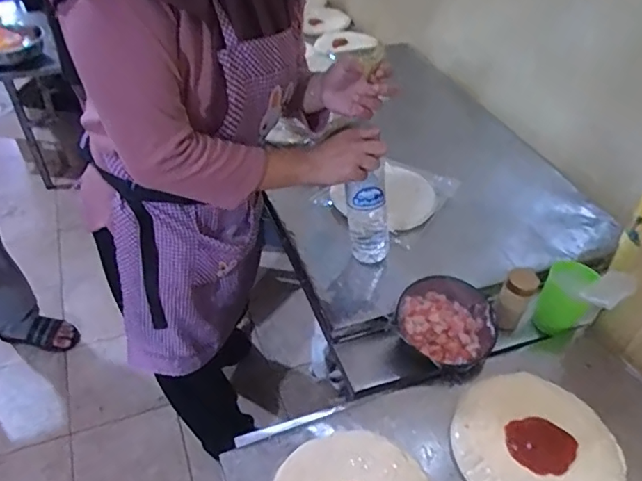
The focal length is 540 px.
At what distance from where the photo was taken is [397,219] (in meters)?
1.040

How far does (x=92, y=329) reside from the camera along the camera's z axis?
1.818 m

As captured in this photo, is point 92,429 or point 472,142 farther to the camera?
point 92,429

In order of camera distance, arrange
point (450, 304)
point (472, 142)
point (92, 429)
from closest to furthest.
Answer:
point (450, 304) < point (472, 142) < point (92, 429)

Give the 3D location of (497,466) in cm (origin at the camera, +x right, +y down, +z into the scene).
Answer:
(21.5, 27.7, 67.5)

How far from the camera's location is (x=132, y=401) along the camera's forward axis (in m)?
1.608

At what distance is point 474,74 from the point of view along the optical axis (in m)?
1.528

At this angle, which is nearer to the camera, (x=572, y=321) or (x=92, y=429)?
(x=572, y=321)

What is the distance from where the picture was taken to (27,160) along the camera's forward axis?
2.513 m

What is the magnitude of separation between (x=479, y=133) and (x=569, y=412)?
0.709 metres

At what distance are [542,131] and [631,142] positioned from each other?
7.71 inches

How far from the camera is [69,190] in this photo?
2.449 metres

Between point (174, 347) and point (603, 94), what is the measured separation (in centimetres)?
96.7

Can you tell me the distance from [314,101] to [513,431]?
56.1 cm

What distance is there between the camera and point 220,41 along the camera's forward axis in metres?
0.690

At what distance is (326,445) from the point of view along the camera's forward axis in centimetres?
69.5

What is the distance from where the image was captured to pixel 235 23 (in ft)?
2.280

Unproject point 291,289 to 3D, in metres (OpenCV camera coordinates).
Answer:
(-0.108, 0.179, 1.955)

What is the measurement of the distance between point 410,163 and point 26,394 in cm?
134.8

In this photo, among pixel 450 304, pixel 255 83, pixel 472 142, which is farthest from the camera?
pixel 472 142

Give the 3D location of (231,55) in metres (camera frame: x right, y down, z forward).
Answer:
(-0.119, -0.246, 0.708)

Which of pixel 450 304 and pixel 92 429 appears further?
pixel 92 429

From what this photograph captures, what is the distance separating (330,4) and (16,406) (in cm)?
176.8
